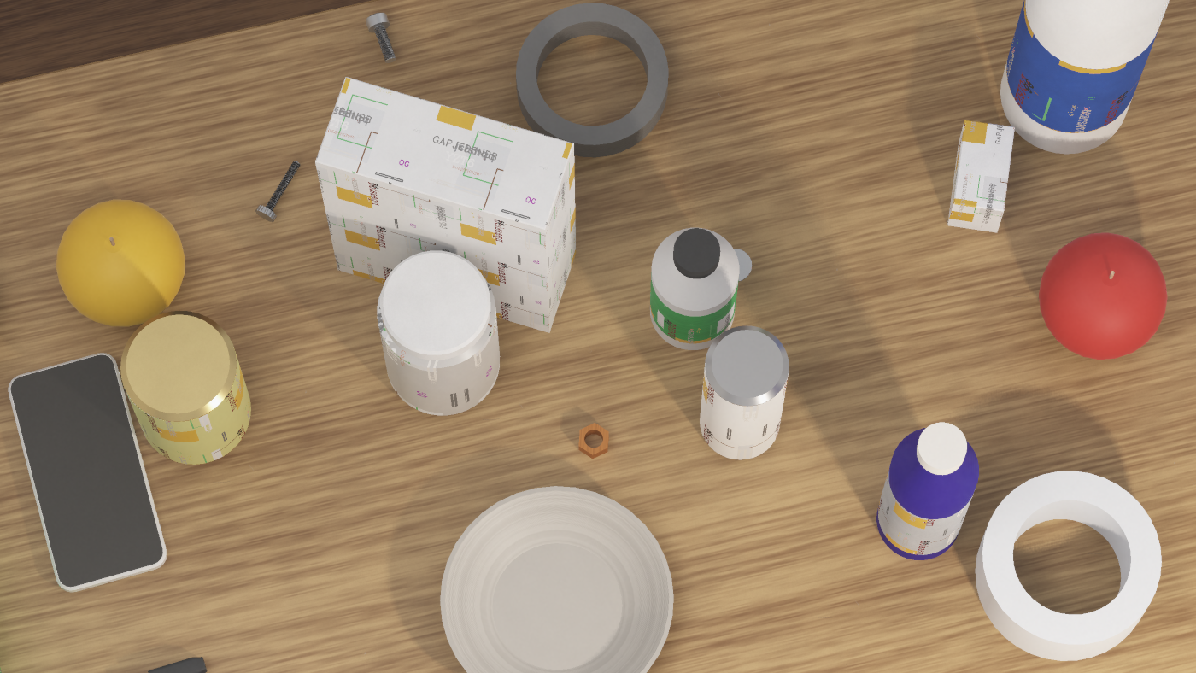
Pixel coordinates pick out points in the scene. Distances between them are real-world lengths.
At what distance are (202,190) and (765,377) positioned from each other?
434 mm

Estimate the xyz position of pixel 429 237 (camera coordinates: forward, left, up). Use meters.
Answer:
(2.345, 0.108, 0.063)

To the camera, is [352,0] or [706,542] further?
[352,0]

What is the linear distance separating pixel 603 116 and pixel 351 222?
22.9cm

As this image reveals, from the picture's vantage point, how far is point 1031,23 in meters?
2.353

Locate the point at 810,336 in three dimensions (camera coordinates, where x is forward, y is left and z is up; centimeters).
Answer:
(245.8, -14.2, 0.0)

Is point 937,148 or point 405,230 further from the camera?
point 937,148

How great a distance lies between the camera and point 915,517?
2317 mm

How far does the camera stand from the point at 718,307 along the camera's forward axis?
7.807 feet

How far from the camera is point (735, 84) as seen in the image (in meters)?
2.513

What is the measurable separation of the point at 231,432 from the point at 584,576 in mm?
249

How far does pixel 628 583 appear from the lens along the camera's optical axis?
239.9cm

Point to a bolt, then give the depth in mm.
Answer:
(278,194), 2479 mm

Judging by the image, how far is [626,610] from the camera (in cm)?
239.6

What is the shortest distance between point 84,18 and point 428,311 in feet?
4.261

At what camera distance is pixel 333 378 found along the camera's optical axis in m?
2.450

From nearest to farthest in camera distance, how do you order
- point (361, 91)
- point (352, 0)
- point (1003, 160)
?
point (361, 91) < point (1003, 160) < point (352, 0)

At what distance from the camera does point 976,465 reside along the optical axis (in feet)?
7.542
